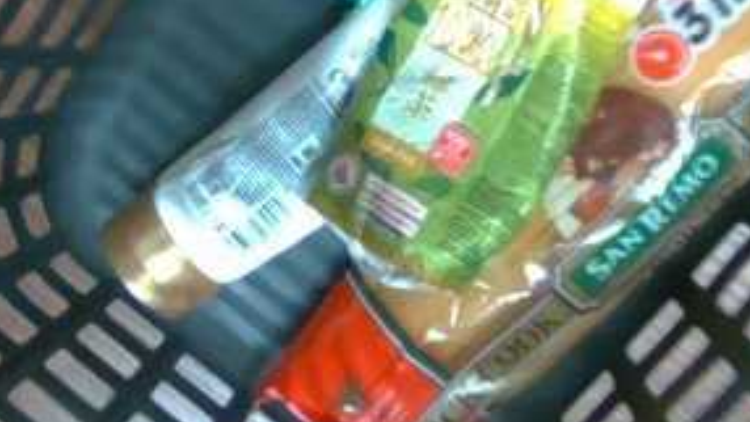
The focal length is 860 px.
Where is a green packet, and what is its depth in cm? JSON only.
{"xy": [499, 48], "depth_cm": 27.5}
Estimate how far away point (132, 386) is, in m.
0.31
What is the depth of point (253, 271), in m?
0.35
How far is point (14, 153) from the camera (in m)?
0.33
